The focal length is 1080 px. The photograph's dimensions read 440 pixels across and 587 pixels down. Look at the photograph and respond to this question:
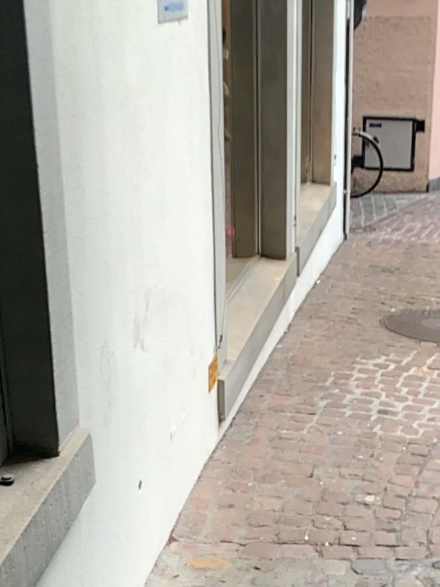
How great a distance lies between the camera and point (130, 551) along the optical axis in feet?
9.32

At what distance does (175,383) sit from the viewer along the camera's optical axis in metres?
3.36

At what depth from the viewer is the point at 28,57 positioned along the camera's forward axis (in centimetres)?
207

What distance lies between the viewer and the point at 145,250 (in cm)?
288

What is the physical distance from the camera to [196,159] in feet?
11.7

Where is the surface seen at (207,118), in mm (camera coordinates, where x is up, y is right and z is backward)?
(588, -42, -3704)

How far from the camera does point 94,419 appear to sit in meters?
2.51

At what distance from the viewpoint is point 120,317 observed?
8.64 ft

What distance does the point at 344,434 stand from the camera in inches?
164

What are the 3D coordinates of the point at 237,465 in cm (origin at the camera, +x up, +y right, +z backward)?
(-62, 6, -389)

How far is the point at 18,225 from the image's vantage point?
2.14 meters
